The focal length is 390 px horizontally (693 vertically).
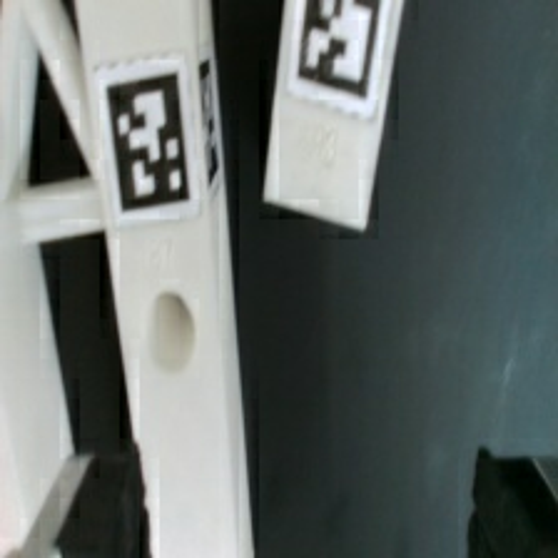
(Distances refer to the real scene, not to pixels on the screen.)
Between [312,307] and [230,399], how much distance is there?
3.8 cm

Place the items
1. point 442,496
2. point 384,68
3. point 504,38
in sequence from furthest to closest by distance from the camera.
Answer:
point 442,496, point 504,38, point 384,68

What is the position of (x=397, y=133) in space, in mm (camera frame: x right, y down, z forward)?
(41, -28, 140)

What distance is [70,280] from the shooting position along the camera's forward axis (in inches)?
5.86

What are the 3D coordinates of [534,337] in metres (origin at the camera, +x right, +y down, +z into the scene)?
(0.099, 0.014, 0.156)

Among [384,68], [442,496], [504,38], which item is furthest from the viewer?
[442,496]

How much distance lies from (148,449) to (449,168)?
0.387 feet

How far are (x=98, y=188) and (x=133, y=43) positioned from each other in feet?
0.10

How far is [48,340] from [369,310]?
123 millimetres

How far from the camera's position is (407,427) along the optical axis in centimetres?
16.3

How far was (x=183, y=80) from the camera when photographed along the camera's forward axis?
0.11 m

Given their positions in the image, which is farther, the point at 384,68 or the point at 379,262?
the point at 379,262

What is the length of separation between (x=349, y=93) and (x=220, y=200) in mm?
49

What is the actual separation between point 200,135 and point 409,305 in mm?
88

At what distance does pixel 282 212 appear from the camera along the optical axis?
14.5cm

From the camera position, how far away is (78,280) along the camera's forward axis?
149 mm

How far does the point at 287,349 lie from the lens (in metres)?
0.15

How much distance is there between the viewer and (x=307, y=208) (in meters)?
0.11

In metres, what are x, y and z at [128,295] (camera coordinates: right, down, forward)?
(-0.047, 0.003, 0.119)

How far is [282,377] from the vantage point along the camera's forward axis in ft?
0.52

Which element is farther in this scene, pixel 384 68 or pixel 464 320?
pixel 464 320

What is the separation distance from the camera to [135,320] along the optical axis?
4.73 inches
